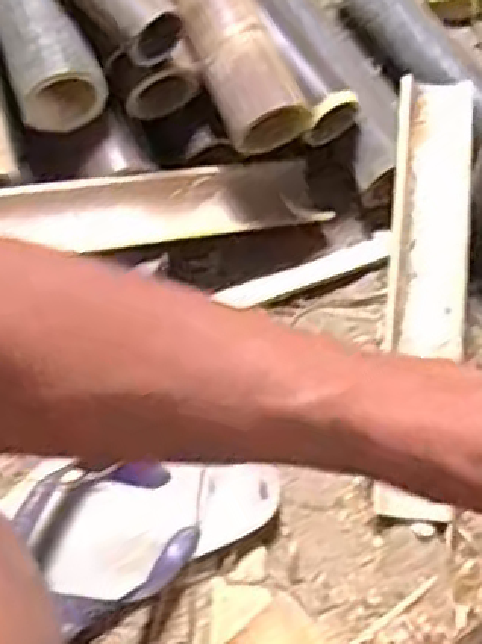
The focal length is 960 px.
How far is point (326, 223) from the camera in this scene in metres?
0.821

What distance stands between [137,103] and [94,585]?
36.6 cm

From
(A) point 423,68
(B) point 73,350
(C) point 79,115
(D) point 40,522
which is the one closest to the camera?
(B) point 73,350

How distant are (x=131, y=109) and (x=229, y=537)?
0.342 metres

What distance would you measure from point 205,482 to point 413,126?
332 mm

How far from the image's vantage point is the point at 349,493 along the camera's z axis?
0.726 meters

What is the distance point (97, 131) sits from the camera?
777mm

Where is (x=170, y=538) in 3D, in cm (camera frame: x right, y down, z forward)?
(-4.8, 14.3, 67.9)

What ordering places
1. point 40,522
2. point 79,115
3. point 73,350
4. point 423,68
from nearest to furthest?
point 73,350
point 40,522
point 79,115
point 423,68

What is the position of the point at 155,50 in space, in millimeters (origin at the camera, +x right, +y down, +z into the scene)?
(-67, -210, 722)

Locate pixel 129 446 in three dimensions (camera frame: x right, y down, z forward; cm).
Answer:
(-4.2, 4.5, 37.0)

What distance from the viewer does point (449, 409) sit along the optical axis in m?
0.363

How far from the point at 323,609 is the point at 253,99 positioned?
0.369 metres

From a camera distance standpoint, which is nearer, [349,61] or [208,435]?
[208,435]

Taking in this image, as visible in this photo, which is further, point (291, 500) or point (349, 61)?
point (349, 61)

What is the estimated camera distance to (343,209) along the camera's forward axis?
0.826 m

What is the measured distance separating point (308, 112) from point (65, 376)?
47.0 centimetres

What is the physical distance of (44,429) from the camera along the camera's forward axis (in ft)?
1.178

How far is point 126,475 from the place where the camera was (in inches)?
27.46

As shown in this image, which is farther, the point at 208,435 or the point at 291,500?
the point at 291,500

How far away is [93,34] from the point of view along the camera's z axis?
0.765 metres

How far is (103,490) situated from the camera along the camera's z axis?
0.693 m

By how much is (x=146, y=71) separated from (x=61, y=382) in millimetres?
460
